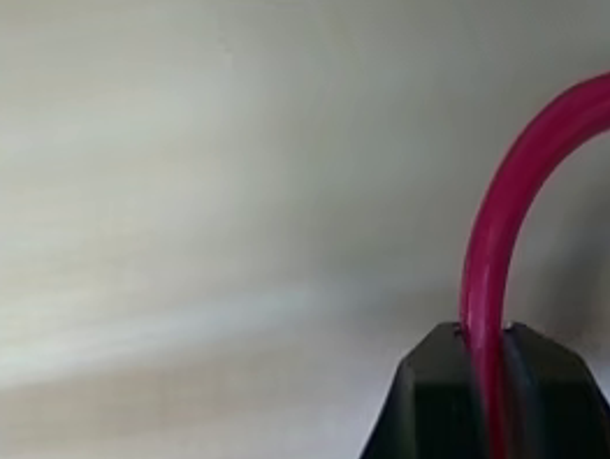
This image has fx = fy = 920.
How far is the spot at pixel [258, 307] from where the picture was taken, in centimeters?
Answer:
Around 16.6cm
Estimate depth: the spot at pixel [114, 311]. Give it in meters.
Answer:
Around 0.172m
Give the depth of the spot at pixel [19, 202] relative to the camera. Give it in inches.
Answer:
Around 7.2in
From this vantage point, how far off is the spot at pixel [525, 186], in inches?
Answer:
Around 5.6in
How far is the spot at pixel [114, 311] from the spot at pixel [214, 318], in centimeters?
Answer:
Around 1.9cm
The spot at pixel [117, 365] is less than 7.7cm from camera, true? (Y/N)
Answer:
N
